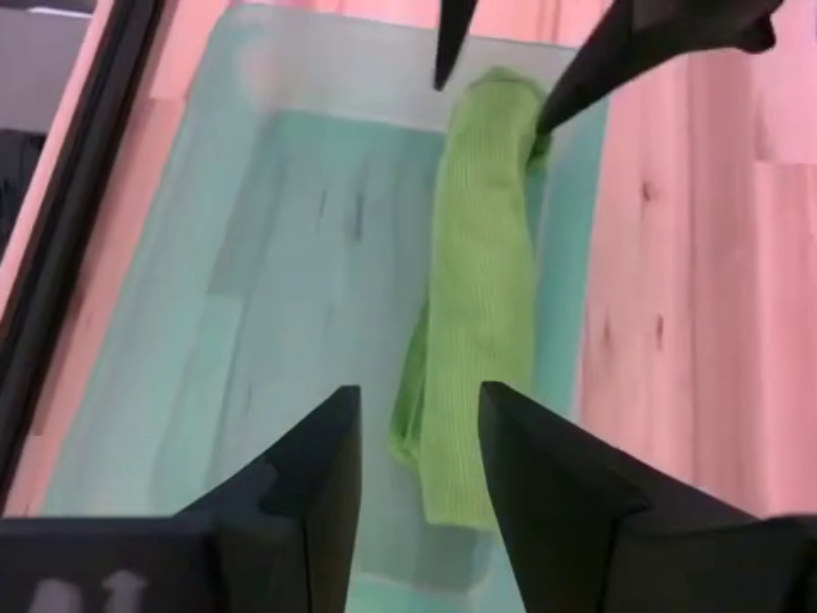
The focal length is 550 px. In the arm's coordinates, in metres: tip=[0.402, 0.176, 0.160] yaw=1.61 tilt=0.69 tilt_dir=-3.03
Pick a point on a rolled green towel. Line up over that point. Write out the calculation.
Rolled green towel: at (484, 297)
Going straight down, the gripper lands at: (410, 464)
Gap right in the image ~ 0.034 m
Gap up in the image ~ 0.067 m
Image right, in the arm's axes = (cos(yaw), sin(yaw)) = (cos(1.61), sin(1.61)) = (-0.039, 0.999)
Image up, in the arm's axes = (-sin(yaw), cos(yaw)) = (-0.999, -0.039)
Move = gap right * image right + gap up * image up = 0.034 * (-0.039, 0.999) + 0.067 * (-0.999, -0.039) = (-0.068, 0.031) m
Goal = tip + move = (0.402, 0.176) + (-0.068, 0.031) = (0.334, 0.207) m
Length of the move = sqrt((-0.068)**2 + 0.031**2) = 0.075 m
Lined up already (within 0.02 m)? 0.075 >= 0.02, so no
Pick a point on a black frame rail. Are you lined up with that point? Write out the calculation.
Black frame rail: at (74, 240)
Going straight down, the gripper lands at: (410, 464)
Gap right in the image ~ -0.176 m
Gap up in the image ~ 0.117 m
Image right, in the arm's axes = (cos(yaw), sin(yaw)) = (cos(1.61), sin(1.61)) = (-0.039, 0.999)
Image up, in the arm's axes = (-sin(yaw), cos(yaw)) = (-0.999, -0.039)
Move = gap right * image right + gap up * image up = -0.176 * (-0.039, 0.999) + 0.117 * (-0.999, -0.039) = (-0.110, -0.180) m
Goal = tip + move = (0.402, 0.176) + (-0.110, -0.180) = (0.292, -0.004) m
Length of the move = sqrt((-0.110)**2 + (-0.180)**2) = 0.211 m
Lined up (within 0.02 m)? 0.211 >= 0.02, so no
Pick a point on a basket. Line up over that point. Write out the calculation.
Basket: at (278, 324)
Going straight down, the gripper lands at: (410, 464)
Gap right in the image ~ -0.065 m
Gap up in the image ~ 0.072 m
Image right, in the arm's axes = (cos(yaw), sin(yaw)) = (cos(1.61), sin(1.61)) = (-0.039, 0.999)
Image up, in the arm's axes = (-sin(yaw), cos(yaw)) = (-0.999, -0.039)
Move = gap right * image right + gap up * image up = -0.065 * (-0.039, 0.999) + 0.072 * (-0.999, -0.039) = (-0.069, -0.068) m
Goal = tip + move = (0.402, 0.176) + (-0.069, -0.068) = (0.333, 0.108) m
Length of the move = sqrt((-0.069)**2 + (-0.068)**2) = 0.097 m
Lined up already (within 0.02 m)? 0.097 >= 0.02, so no
